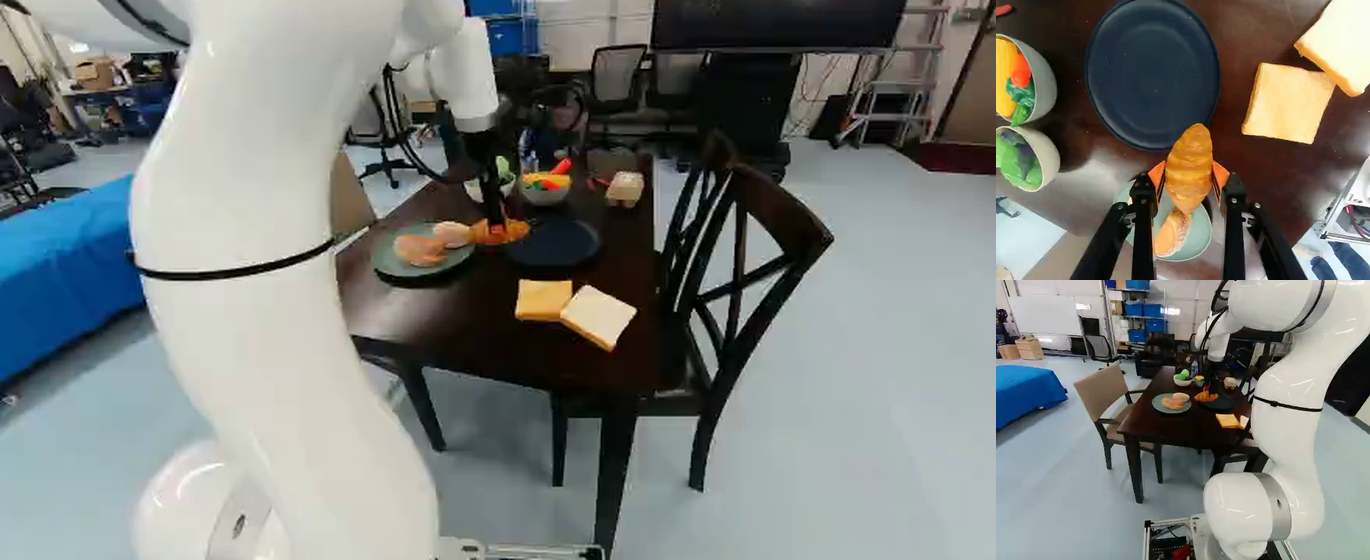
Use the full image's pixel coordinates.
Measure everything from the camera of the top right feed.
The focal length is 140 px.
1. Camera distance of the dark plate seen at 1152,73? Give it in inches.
Estimated at 10.0 inches.
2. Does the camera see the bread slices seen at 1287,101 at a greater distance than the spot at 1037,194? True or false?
false
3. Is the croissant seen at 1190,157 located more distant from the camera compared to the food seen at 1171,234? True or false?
false
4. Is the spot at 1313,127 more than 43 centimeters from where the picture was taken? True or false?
false
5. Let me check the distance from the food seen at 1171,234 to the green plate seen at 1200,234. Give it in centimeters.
8.8 centimeters
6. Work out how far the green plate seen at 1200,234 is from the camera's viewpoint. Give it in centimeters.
It's about 34.0 centimeters away.
